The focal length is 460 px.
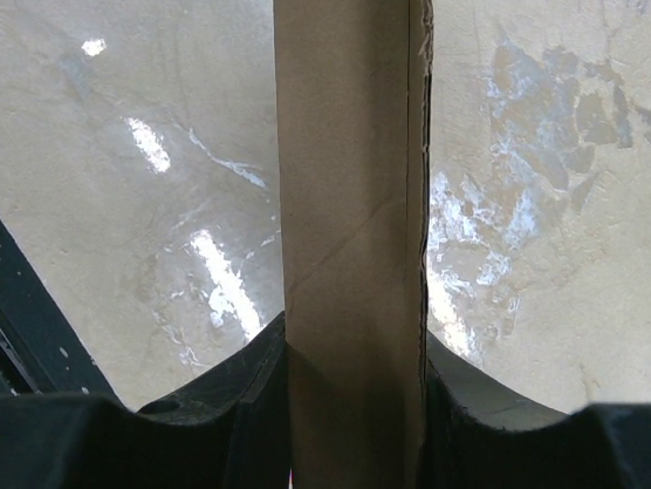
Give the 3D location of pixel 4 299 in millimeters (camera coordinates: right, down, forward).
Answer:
(-163, 28, 241)

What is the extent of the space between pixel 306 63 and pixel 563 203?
0.644ft

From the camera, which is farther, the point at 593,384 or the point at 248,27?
the point at 593,384

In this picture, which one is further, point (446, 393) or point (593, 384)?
point (593, 384)

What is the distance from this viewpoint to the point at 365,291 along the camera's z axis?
4.25 inches

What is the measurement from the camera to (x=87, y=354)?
0.246 meters

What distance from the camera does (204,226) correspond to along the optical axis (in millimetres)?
240

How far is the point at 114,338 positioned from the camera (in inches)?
9.66

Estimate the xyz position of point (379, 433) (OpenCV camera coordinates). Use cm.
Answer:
(1.3, 4.7, 11.1)

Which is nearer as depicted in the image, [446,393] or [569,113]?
[446,393]

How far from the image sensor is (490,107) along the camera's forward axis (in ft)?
0.780

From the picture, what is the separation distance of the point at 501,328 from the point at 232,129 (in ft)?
0.589

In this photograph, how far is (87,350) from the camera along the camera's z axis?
246 mm

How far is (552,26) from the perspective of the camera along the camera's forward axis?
23.4cm

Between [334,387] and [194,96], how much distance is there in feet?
0.573

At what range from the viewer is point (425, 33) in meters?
0.096

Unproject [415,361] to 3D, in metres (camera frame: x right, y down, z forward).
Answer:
(0.020, 0.026, 0.102)

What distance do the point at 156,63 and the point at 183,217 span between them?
7.5cm

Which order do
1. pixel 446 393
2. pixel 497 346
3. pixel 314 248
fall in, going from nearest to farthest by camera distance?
pixel 446 393 < pixel 314 248 < pixel 497 346

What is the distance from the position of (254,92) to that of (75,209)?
10.7cm

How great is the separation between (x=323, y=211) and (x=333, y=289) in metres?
0.018

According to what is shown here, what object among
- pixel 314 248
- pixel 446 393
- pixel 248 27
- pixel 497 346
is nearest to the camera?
pixel 446 393

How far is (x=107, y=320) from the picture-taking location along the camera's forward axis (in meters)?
0.244
